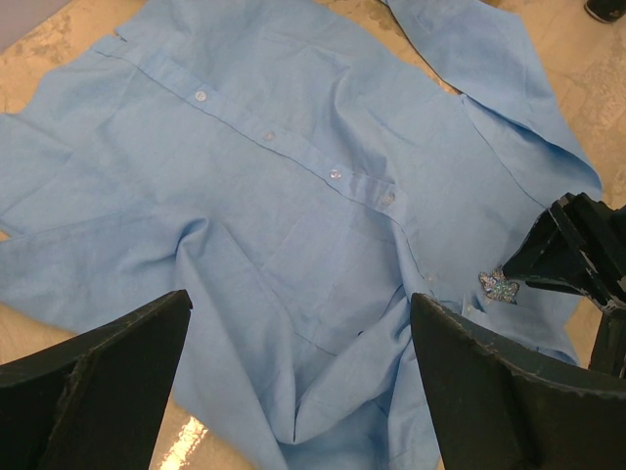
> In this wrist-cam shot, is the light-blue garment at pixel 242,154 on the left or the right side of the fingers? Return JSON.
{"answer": "left"}
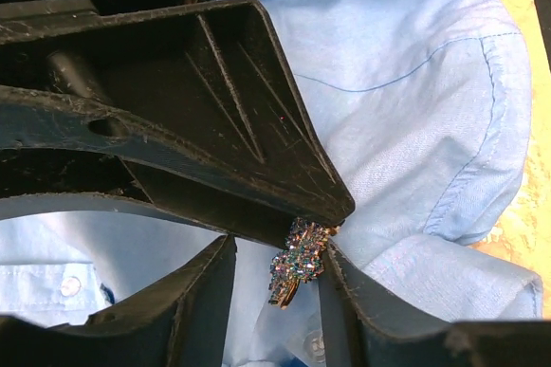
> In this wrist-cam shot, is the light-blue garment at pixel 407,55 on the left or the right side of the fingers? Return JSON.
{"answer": "right"}
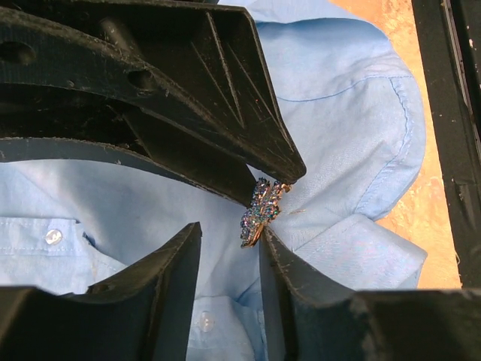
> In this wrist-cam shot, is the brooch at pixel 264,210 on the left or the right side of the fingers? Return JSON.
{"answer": "right"}
